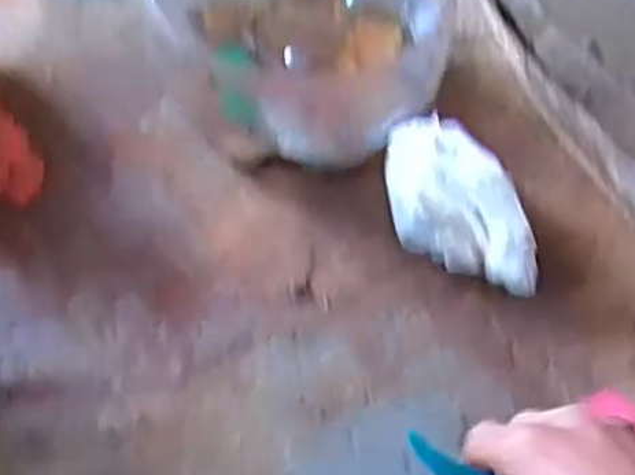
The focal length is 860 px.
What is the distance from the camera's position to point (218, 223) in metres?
0.671

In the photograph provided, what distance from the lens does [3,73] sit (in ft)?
2.446

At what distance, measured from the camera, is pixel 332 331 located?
0.630m

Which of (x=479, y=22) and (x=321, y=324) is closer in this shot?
(x=321, y=324)

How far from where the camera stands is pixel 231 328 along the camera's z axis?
0.624m

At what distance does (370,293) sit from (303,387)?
0.093 m

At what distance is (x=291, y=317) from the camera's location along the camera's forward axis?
2.076 feet

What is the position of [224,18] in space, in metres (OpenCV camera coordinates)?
(-0.083, -0.195, 0.768)

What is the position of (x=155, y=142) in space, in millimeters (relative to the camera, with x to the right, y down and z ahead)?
(-135, -79, 716)

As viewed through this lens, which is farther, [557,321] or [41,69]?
[41,69]

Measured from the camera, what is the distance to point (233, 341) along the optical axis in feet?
2.033

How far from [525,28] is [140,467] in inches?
20.74

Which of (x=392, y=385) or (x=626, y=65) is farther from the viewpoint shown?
(x=626, y=65)

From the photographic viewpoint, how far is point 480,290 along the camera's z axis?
66.4cm

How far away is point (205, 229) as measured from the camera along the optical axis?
2.189 feet

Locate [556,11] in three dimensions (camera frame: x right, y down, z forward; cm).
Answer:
(20.6, -19.5, 74.8)

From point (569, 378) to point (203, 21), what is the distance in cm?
43.2

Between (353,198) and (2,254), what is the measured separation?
273 mm

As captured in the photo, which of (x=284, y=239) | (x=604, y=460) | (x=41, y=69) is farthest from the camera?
(x=41, y=69)

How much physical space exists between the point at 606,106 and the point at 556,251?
148 millimetres

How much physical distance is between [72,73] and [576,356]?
0.484 m

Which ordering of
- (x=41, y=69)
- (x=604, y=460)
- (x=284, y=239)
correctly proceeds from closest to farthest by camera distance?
(x=604, y=460) → (x=284, y=239) → (x=41, y=69)

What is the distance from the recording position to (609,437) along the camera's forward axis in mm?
435
